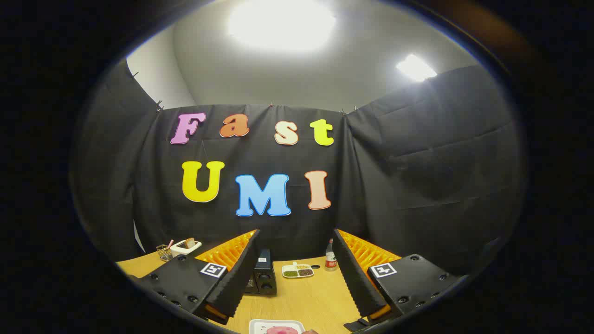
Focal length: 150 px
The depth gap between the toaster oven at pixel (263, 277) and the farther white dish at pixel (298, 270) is 263 millimetres.
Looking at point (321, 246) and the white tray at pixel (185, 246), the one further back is point (321, 246).
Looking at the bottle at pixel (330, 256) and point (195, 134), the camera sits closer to the bottle at pixel (330, 256).
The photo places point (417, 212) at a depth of 622 millimetres.
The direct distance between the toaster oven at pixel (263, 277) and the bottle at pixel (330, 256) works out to 376 millimetres.
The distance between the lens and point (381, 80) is 1676 millimetres.
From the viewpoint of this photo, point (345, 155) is 1200 millimetres away.
